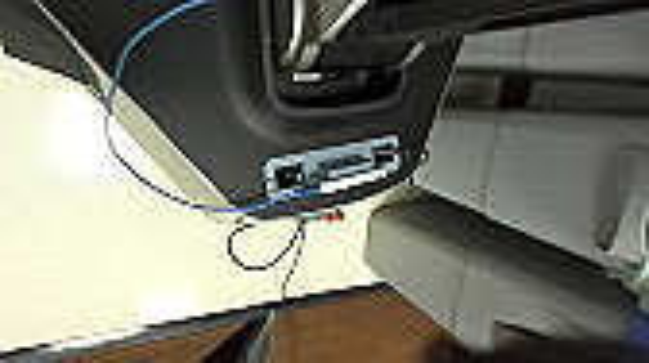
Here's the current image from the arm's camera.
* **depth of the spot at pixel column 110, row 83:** 333 mm
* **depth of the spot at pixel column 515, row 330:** 111 mm
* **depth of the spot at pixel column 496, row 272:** 719 mm
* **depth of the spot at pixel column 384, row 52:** 403 mm
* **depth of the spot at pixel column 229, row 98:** 377 mm
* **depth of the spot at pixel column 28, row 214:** 600 mm
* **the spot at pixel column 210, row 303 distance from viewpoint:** 830 mm
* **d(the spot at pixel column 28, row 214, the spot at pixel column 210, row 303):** 403 mm
